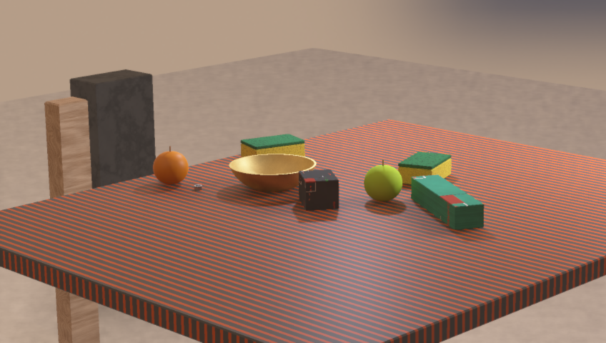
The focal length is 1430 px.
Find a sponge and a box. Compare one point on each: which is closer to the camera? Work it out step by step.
Sponge: pixel (273, 146), depth ≈ 257.1 cm
Box: pixel (319, 189), depth ≈ 225.6 cm
Depths: 225.6 < 257.1
Answer: box
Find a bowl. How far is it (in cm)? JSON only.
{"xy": [271, 166], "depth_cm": 245.9}
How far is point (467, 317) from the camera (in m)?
1.81
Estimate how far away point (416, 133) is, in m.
2.78
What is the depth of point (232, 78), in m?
7.81
